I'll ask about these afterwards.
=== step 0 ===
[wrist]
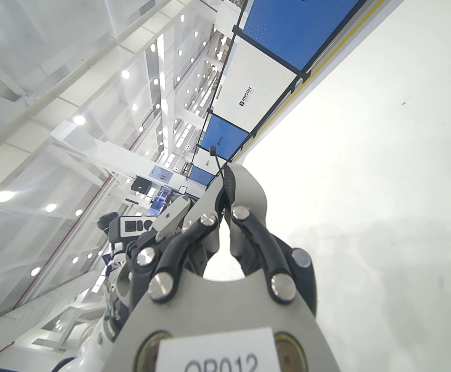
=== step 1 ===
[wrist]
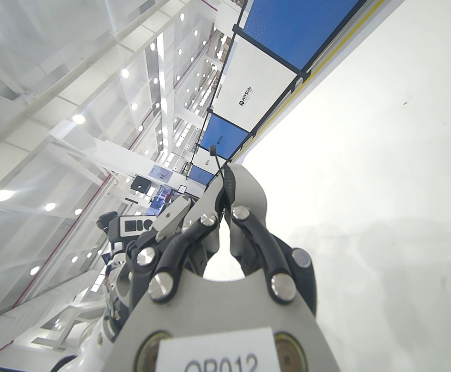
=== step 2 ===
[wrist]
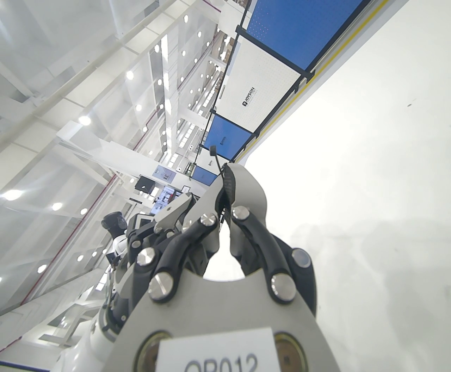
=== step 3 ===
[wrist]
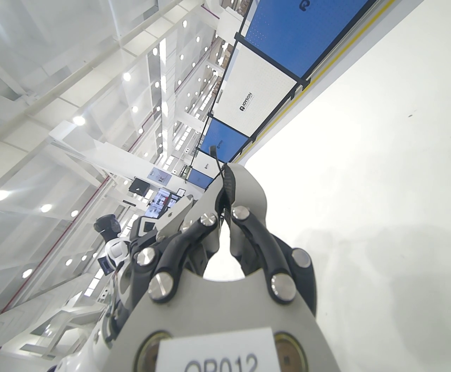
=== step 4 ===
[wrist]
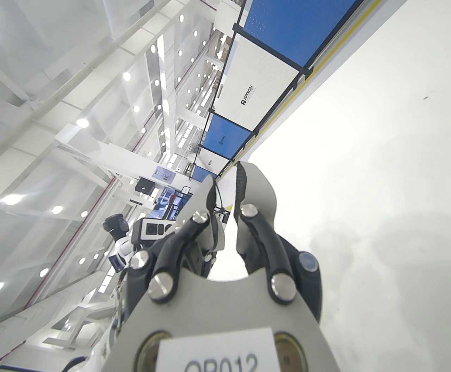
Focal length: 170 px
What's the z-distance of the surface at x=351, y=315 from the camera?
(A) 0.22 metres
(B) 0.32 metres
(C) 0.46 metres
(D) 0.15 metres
(D) 0.15 metres
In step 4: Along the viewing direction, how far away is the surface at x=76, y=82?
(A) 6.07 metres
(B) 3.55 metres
(B) 3.55 metres
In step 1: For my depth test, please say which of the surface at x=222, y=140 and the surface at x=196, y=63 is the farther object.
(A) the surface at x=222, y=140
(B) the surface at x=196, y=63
(B) the surface at x=196, y=63
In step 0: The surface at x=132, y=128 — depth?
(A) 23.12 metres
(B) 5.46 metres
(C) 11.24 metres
(B) 5.46 metres
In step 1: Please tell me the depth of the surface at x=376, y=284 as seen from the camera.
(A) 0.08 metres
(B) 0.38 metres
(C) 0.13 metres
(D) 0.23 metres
(C) 0.13 metres
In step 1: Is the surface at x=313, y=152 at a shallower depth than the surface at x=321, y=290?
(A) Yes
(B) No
(B) No
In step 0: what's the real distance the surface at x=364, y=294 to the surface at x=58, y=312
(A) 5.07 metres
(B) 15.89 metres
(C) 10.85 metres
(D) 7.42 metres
(D) 7.42 metres
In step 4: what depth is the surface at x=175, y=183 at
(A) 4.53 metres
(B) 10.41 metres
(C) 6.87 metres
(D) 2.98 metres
(A) 4.53 metres
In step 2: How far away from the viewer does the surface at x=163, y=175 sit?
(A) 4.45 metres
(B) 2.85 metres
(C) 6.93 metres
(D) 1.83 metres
(A) 4.45 metres
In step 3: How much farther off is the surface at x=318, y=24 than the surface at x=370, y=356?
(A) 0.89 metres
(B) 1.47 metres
(B) 1.47 metres
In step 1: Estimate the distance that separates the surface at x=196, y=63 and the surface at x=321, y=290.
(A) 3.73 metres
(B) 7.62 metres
(B) 7.62 metres
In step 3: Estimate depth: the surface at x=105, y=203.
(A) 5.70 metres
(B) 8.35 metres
(A) 5.70 metres
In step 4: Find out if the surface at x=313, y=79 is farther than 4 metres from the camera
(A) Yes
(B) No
(B) No
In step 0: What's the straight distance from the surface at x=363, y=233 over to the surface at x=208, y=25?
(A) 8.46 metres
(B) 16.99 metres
(A) 8.46 metres
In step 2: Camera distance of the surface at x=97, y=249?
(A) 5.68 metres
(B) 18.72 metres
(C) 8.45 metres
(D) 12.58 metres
(A) 5.68 metres
